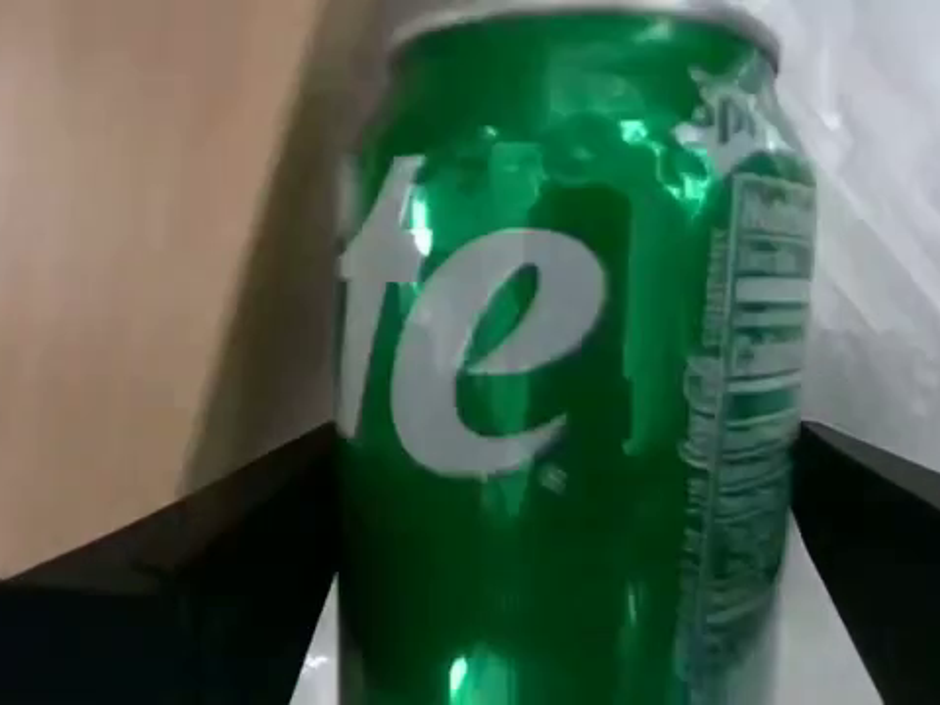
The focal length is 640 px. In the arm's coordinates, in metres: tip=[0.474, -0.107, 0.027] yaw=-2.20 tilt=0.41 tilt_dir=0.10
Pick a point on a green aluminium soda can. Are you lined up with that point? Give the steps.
Green aluminium soda can: at (559, 353)
Spot straight below the gripper: (578, 460)
Offset right in the image ≈ 0.006 m, after correcting for the viewing angle (in raw pixels, the point is left of the landing spot)
Offset up in the image ≈ 0.021 m
Image right, in the arm's axes = (cos(yaw), sin(yaw)) = (cos(-2.20), sin(-2.20)) = (-0.589, -0.808)
Image up, in the arm's axes = (-sin(yaw), cos(yaw)) = (0.808, -0.589)
Move = offset right · image right + offset up · image up = 0.006 · (-0.589, -0.808) + 0.021 · (0.808, -0.589) = (0.013, -0.017) m
Target = tip + move = (0.474, -0.107) + (0.013, -0.017) = (0.487, -0.124) m
Distance to move = √(0.013² + (-0.017)²) = 0.021 m
Lined up (within 0.02 m)? 0.021 ≥ 0.02, so no
